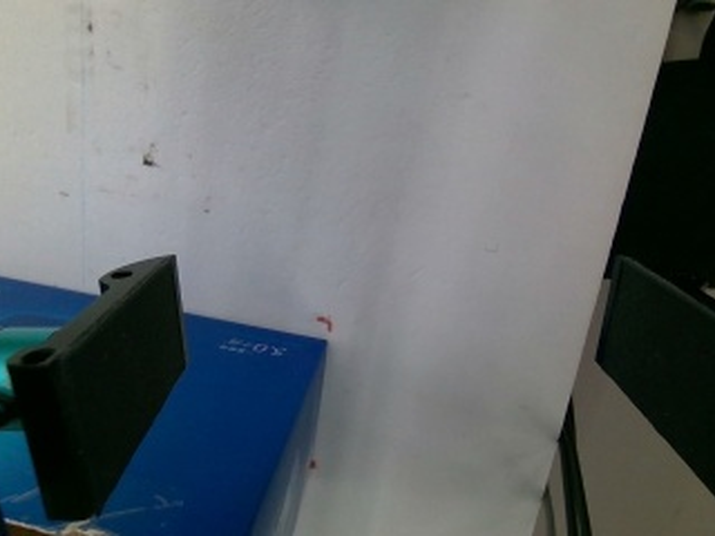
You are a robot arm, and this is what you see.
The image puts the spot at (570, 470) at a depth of 27.1 centimeters.
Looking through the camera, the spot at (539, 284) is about 25.9 centimeters away.
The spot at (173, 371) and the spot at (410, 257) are 18.3 centimeters apart.
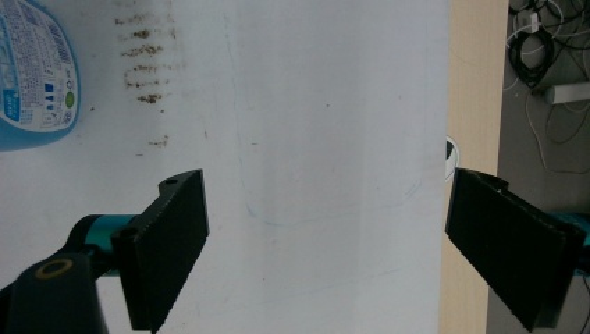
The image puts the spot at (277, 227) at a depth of 27.3 centimeters.
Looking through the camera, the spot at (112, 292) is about 24.5 centimeters away.
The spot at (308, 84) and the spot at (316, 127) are 3.7 centimeters apart.
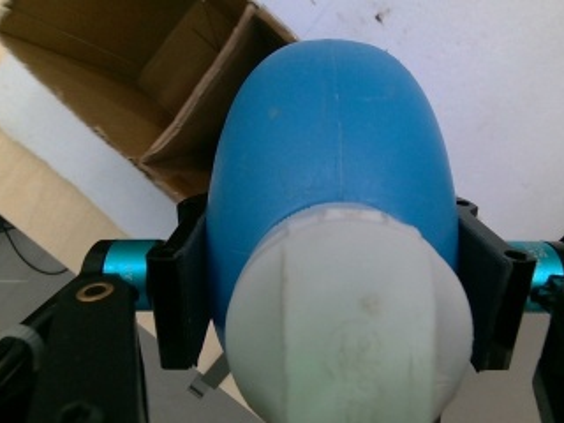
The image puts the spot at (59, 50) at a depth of 23.5 centimeters.
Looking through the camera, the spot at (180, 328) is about 8.0 centimeters away.
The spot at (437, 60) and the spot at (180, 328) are 32.6 centimeters apart.
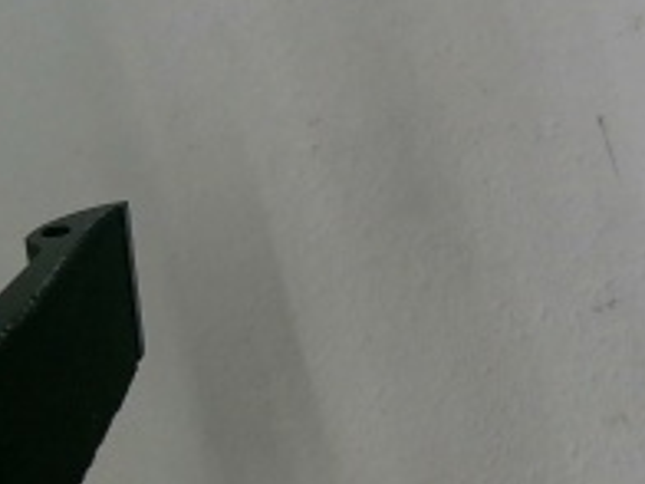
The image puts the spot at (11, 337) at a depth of 6.8 centimeters.
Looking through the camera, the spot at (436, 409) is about 17.1 centimeters away.
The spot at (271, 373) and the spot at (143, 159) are 5.7 centimeters apart.
